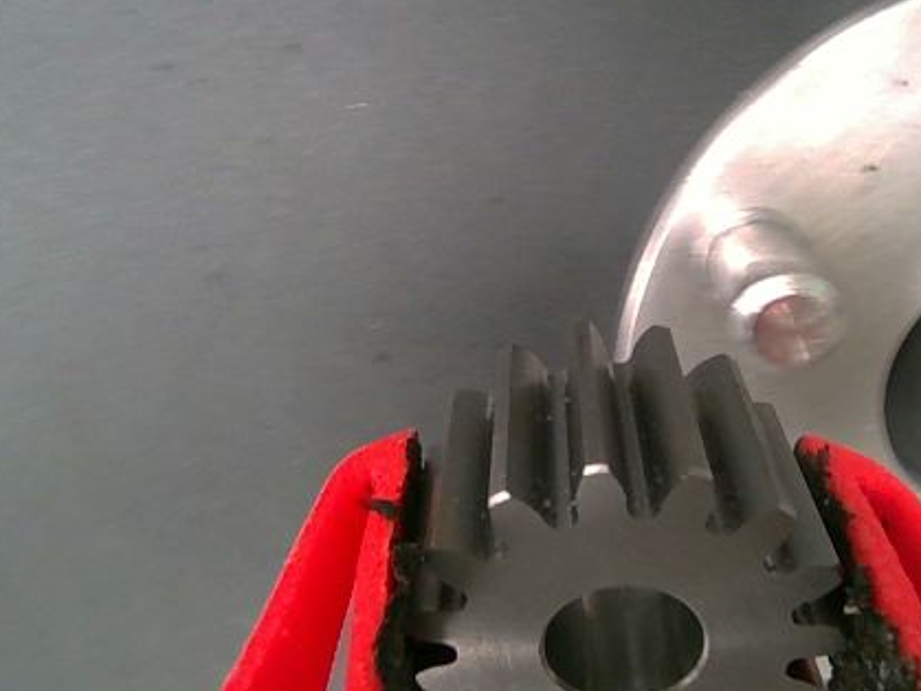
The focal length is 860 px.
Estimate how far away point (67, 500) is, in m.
0.173
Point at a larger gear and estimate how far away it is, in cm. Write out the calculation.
Position in the image: (631, 564)
Endpoints: (425, 550), (834, 550)
Size in the image = 834 - 425 = 409 px
Physical size ≈ 3.6 cm
Depth = focal length × physical size / size in the image = 860 × 3.6 / 409 = 7.6 cm
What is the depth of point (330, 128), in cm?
14.7
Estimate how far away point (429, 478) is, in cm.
8.5
